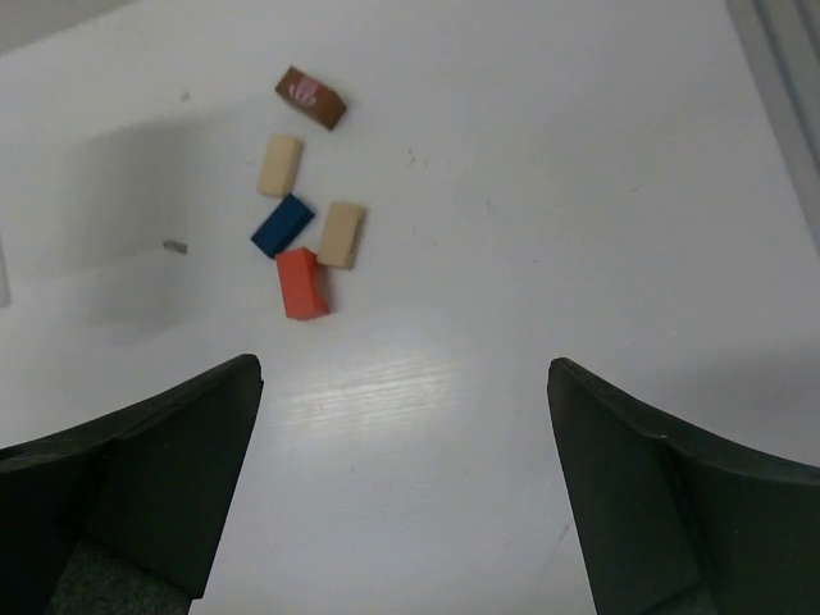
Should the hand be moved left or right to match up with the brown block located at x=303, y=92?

left

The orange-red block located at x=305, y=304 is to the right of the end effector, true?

no

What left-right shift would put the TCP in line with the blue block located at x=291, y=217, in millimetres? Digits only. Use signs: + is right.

-118

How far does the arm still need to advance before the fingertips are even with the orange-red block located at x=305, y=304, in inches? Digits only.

7.9

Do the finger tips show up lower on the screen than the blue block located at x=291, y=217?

yes

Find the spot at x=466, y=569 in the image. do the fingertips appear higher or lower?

higher

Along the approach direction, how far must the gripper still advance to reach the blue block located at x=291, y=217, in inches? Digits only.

11.2

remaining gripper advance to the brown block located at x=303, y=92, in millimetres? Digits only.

374

